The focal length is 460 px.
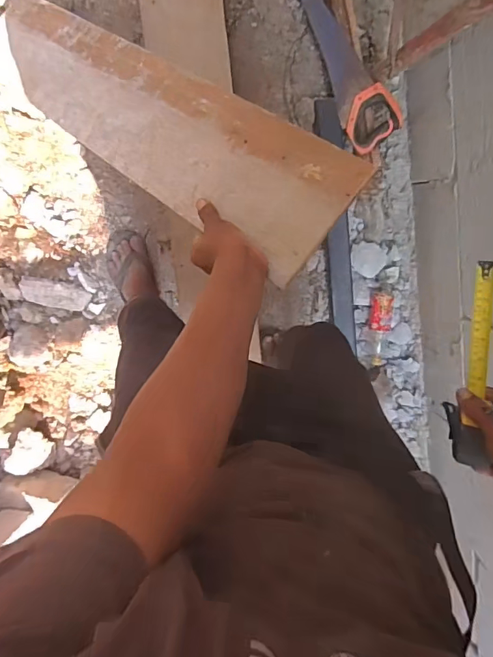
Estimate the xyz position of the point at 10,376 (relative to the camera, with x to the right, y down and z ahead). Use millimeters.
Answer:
(-624, 123, 1189)

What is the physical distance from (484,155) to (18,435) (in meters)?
1.195

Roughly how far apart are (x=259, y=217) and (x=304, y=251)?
7.8cm

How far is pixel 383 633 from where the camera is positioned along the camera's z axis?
0.958ft

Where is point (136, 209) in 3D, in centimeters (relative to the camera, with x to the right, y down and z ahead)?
(-27.1, -29.2, 108.1)

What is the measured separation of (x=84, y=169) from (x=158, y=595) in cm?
102.7

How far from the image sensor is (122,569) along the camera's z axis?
24.8cm

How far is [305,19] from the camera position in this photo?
1.001m

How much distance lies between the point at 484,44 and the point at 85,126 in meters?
0.706

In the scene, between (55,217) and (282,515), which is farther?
(55,217)

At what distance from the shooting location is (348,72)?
3.353 feet

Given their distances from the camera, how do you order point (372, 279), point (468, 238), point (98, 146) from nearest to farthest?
point (98, 146) → point (468, 238) → point (372, 279)

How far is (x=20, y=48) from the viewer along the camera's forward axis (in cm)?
76.6

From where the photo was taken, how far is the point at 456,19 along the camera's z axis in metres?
0.518

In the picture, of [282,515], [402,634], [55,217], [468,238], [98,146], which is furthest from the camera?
[55,217]

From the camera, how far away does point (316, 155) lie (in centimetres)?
54.2

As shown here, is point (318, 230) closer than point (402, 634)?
No

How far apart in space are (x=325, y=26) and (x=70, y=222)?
30.06 inches

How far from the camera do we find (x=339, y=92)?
1.039m

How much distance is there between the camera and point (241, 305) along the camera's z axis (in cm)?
46.9

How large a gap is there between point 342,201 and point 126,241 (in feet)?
2.304

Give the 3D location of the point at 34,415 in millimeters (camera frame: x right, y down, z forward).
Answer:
(-554, 222, 1190)

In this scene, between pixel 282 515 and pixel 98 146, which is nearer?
pixel 282 515
